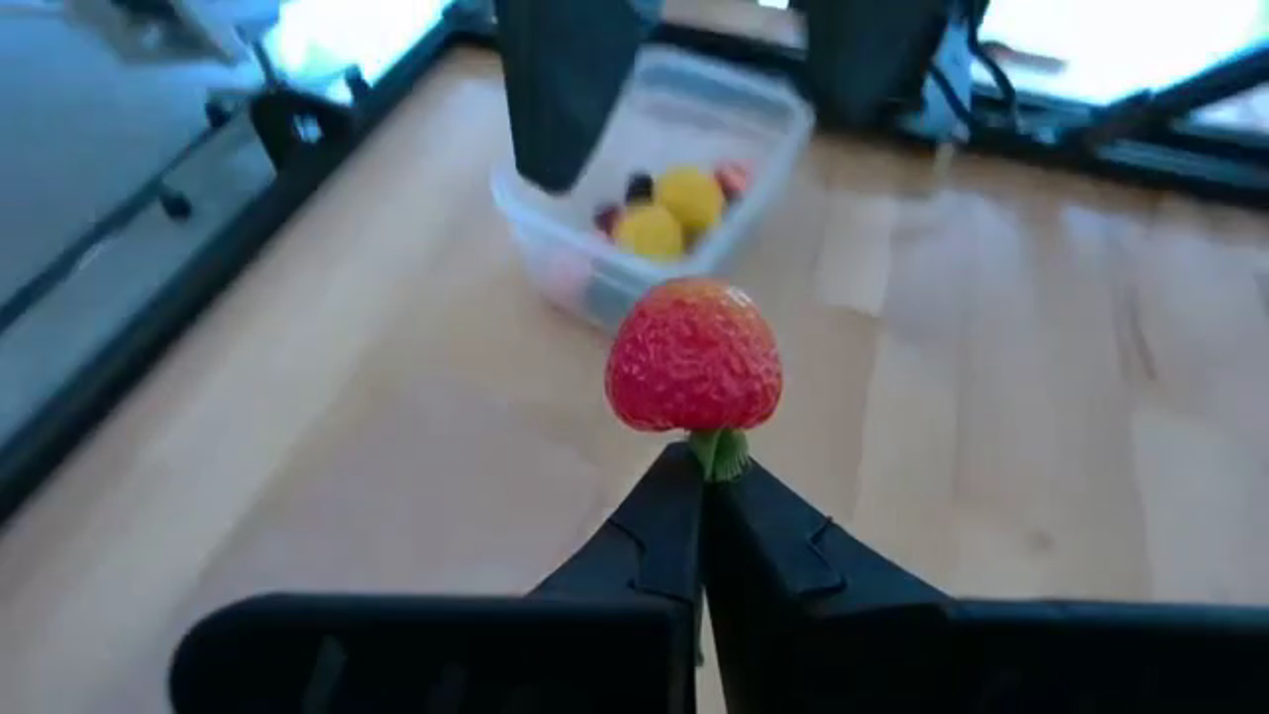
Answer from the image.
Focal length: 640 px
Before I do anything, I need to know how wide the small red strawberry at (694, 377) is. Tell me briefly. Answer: Probably around 2.8 cm.
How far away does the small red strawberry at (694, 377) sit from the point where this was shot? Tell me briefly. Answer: Estimated at 9.7 cm.
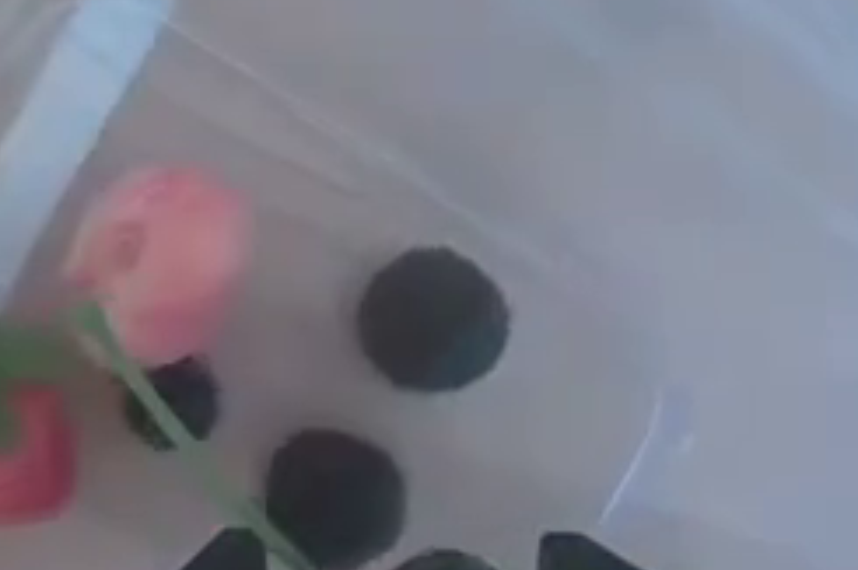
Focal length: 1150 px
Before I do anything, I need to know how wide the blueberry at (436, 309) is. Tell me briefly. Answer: Probably around 2.3 cm.
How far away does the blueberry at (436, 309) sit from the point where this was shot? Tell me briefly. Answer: Estimated at 17.3 cm.
